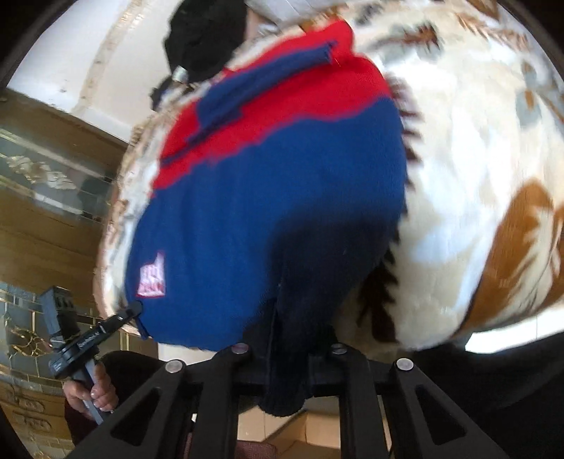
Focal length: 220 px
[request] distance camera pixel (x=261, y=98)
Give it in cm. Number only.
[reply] 22.8
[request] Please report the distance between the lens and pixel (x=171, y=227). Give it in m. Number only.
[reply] 0.242
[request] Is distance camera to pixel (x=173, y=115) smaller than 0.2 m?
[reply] Nope
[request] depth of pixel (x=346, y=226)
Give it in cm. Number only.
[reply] 12.3
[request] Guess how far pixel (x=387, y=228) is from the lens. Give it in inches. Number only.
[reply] 4.6
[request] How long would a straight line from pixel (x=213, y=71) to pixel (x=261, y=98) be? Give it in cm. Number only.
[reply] 40.0
